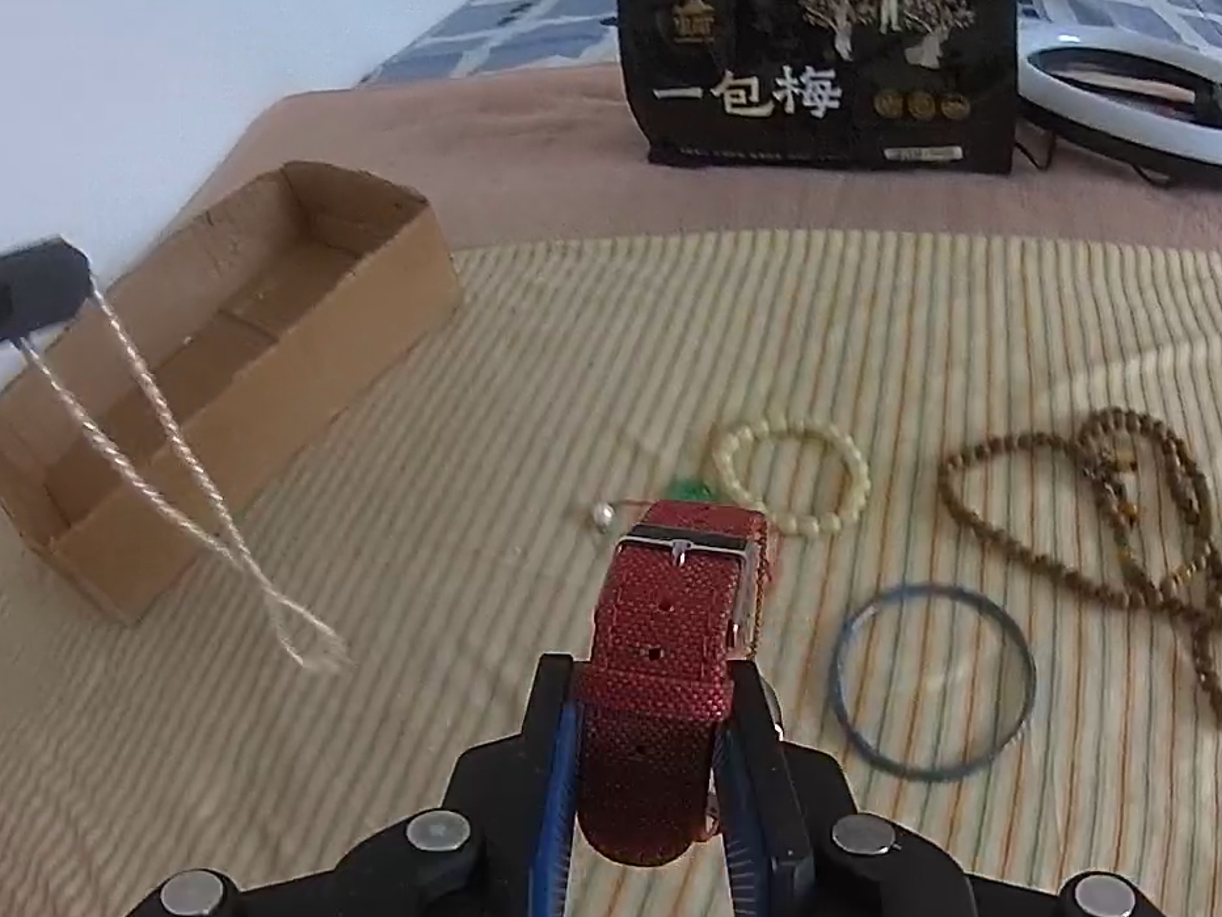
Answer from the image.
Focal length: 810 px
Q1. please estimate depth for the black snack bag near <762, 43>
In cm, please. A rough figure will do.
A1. 42 cm.

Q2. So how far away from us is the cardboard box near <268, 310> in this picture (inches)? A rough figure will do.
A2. 18 in.

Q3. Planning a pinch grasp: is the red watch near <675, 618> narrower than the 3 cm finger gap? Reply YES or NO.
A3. YES.

